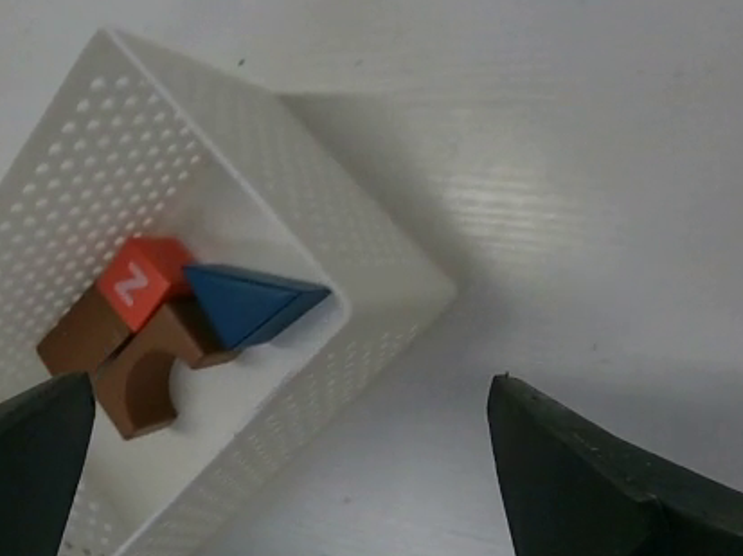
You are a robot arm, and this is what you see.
Using the brown block located at (x=132, y=384) as the origin, is the red cube located at (x=144, y=276) up or down along the image's vertical axis?
(a) up
(b) down
a
Would the robot find the red cube located at (x=144, y=276) too wide for its fingers, which open to 2 cm?
(a) No
(b) Yes
b
